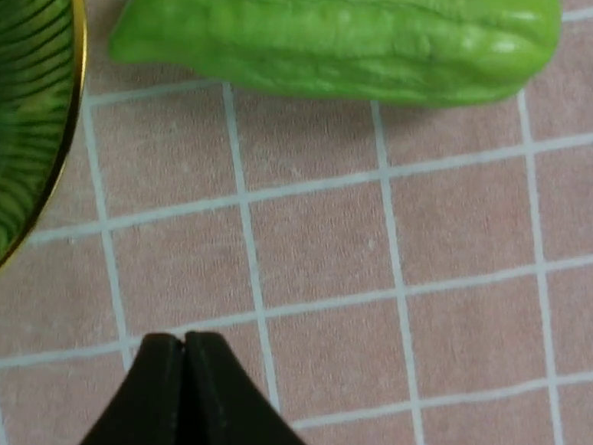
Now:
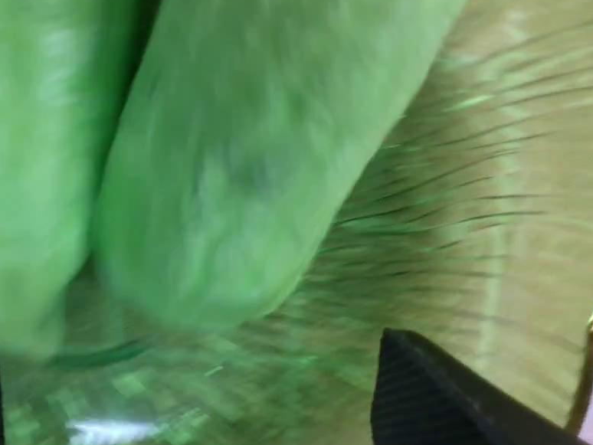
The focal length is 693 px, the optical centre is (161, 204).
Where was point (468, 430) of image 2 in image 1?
on the gripper
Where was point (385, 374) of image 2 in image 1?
on the gripper
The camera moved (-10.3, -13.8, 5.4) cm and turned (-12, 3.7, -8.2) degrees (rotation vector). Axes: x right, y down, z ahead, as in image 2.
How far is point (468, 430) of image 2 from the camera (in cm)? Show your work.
In image 1: it moves with the camera, so can't triangulate
Depth by eye: about 8.5 cm
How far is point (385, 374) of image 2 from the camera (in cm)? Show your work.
In image 1: it moves with the camera, so can't triangulate
Depth by eye: about 11.1 cm
